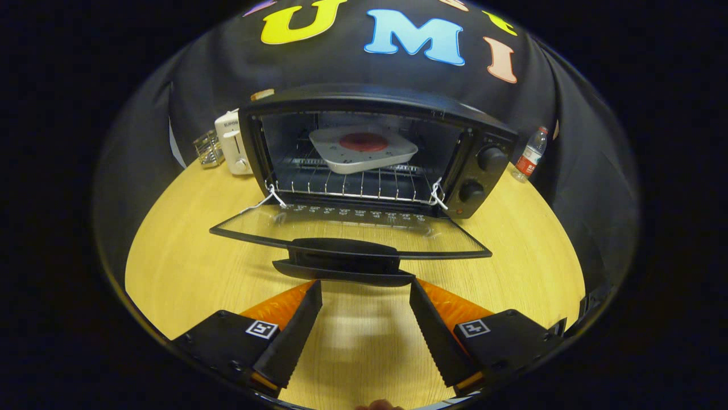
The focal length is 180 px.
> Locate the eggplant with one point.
no eggplant in view
> Judging from the image, how far is the small white toaster located at <233, 142> from pixel <384, 202> (cm)?
33.2
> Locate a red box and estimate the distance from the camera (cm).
not in the image
> What margin of depth does pixel <488, 275> have over the black toaster oven located at <375, 99> (cm)?
7.1
